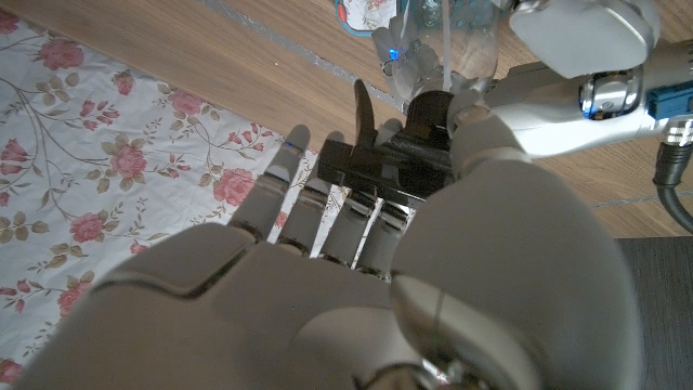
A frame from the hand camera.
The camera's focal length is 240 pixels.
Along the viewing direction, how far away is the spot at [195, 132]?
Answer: 51.8 cm
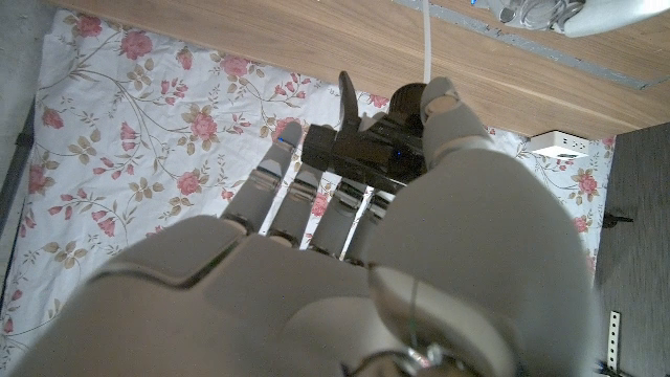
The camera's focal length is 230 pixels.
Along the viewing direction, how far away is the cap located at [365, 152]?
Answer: 12.7 cm
